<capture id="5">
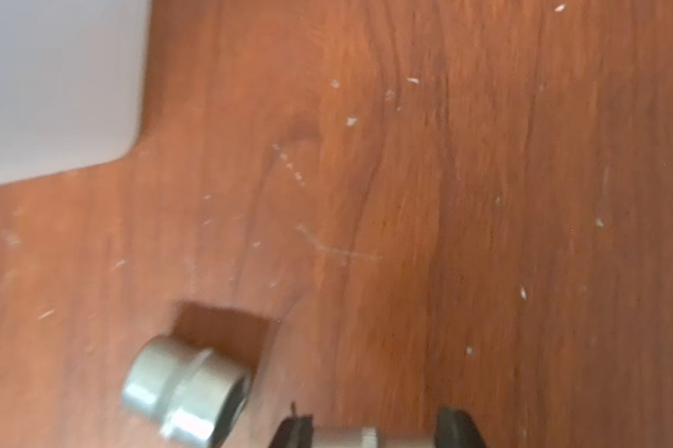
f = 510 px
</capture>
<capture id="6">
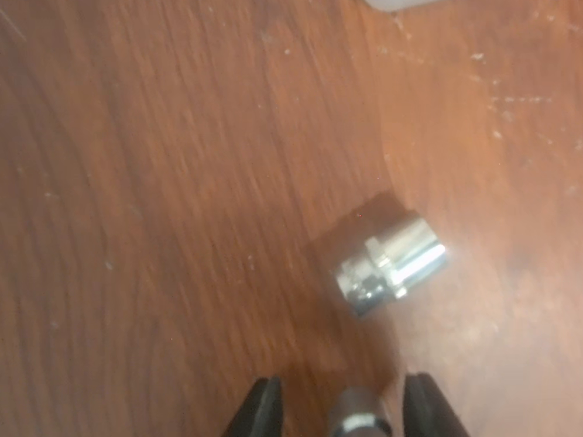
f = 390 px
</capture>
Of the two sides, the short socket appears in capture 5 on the left.
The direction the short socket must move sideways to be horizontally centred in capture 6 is left.
